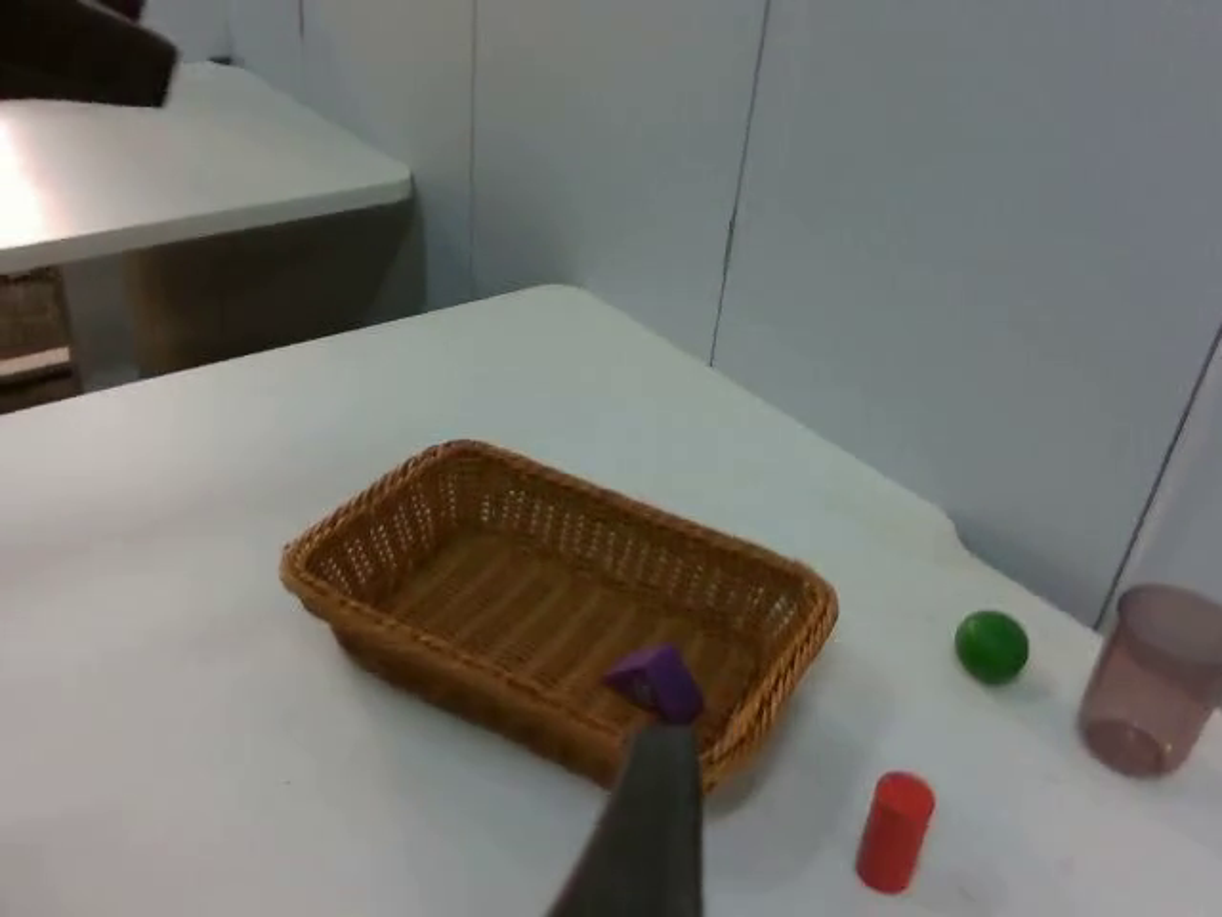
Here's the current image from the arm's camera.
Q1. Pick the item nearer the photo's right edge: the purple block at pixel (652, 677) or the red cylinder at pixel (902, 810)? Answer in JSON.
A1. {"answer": "the red cylinder"}

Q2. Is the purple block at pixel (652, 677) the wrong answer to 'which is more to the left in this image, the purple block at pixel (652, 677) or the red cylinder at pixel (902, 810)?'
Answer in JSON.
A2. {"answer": "no"}

